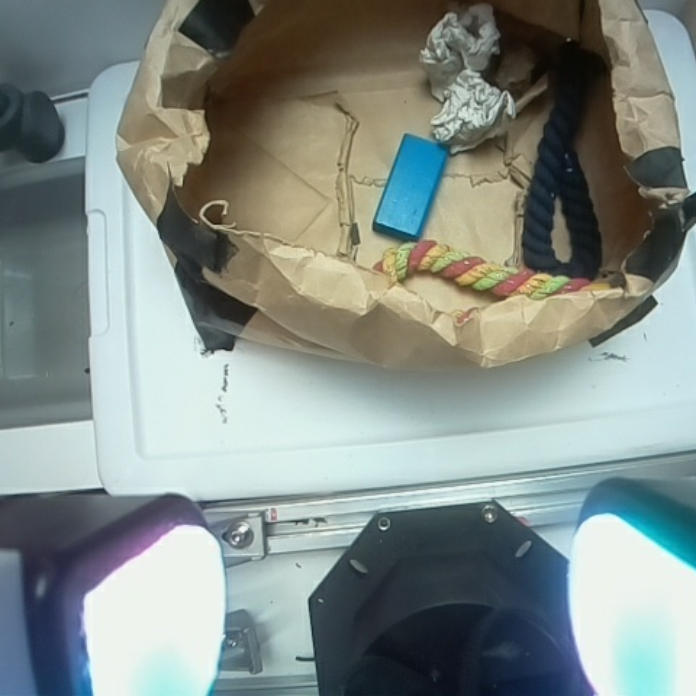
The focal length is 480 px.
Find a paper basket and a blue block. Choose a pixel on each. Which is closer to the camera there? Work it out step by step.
Paper basket: pixel (160, 144), depth ≈ 20.1 cm
Blue block: pixel (411, 186), depth ≈ 28.7 cm
Compare the depths: 20.1 < 28.7
Closer to the camera: paper basket
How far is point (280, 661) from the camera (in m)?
0.279
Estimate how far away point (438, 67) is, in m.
0.283
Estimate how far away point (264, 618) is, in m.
0.281
